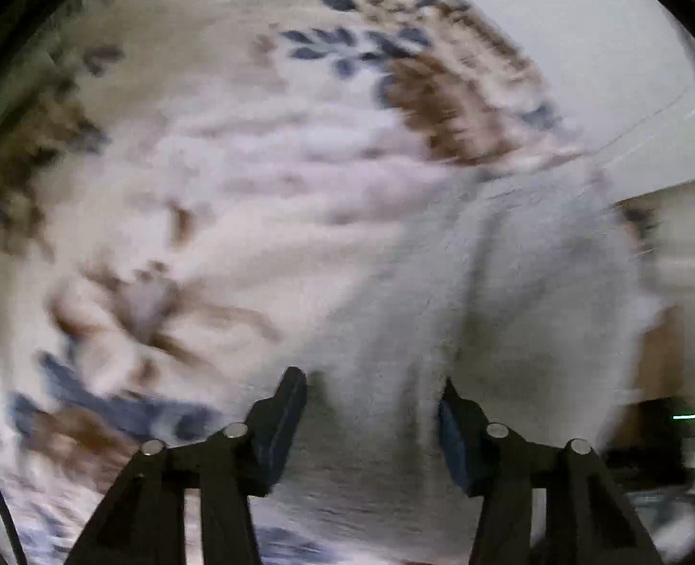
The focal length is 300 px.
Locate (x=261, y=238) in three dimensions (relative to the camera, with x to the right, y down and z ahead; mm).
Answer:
(-51, -27, 167)

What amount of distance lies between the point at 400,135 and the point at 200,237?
154mm

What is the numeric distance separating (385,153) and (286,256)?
99mm

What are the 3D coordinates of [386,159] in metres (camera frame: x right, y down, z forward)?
(0.026, -0.086, 0.189)

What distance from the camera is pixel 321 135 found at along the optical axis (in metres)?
0.177

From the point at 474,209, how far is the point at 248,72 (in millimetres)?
191

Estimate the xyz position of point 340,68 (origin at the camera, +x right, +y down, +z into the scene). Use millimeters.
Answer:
(-9, -168, 184)

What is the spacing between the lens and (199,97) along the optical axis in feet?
0.500

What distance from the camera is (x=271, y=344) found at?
0.163m

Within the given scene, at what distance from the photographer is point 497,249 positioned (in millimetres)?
172

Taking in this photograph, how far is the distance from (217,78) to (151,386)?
0.211 m

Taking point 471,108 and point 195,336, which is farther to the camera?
point 471,108

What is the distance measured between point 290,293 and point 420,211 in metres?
0.102

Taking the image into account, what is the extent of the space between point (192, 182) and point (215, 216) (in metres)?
0.029

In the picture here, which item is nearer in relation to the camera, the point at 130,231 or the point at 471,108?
the point at 130,231

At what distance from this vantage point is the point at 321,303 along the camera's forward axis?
17.0 cm

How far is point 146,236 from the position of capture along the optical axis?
146 millimetres

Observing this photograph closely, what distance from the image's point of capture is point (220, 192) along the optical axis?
0.525 feet

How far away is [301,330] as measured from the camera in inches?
6.52

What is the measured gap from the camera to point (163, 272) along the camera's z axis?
0.492 ft
